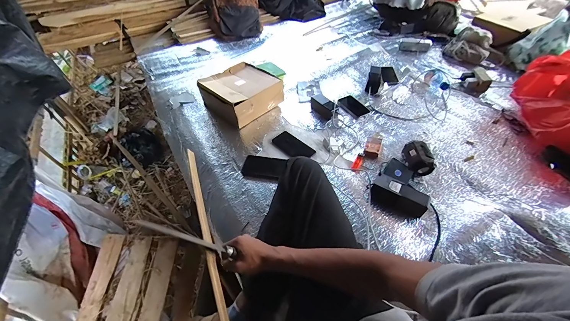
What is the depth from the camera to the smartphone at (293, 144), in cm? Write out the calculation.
Opposite edges: (277, 135), (310, 157)
Physical size across the line of sight ≈ 14.4 cm
Size in pixels = √((310 − 277)² + (157 − 135)²) = 40 px
Focal length ≈ 240 px
Depth = focal length × physical size / size in pixels = 240 × 14.4 / 40 = 86.4 cm
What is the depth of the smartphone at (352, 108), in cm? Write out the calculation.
Opposite edges: (337, 100), (370, 112)
Physical size across the line of sight ≈ 14.8 cm
Size in pixels = √((370 − 337)² + (112 − 100)²) = 35 px
Depth = focal length × physical size / size in pixels = 240 × 14.8 / 35 = 101.5 cm
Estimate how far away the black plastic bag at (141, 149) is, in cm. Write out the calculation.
Opposite edges: (121, 144), (162, 144)
Physical size across the line of sight ≈ 27.6 cm
Size in pixels = 162 − 121 = 41 px
Depth = focal length × physical size / size in pixels = 240 × 27.6 / 41 = 161.6 cm
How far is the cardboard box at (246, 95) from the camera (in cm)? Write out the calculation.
Opposite edges: (208, 108), (281, 79)
Physical size across the line of sight ≈ 33.1 cm
Size in pixels = √((281 − 208)² + (108 − 79)²) = 79 px
Depth = focal length × physical size / size in pixels = 240 × 33.1 / 79 = 100.6 cm
